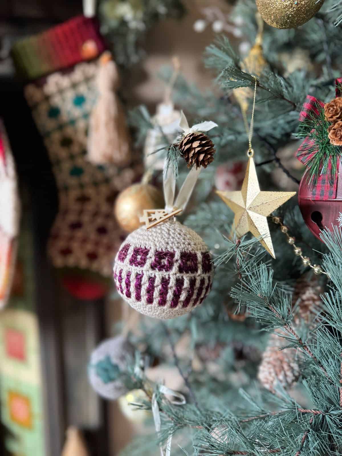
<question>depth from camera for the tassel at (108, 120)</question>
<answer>Its depth is about 33.1 in.</answer>
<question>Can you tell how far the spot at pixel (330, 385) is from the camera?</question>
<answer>Maybe 20.3 in.</answer>
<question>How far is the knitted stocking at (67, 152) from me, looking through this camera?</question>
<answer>Approximately 36.2 in.</answer>
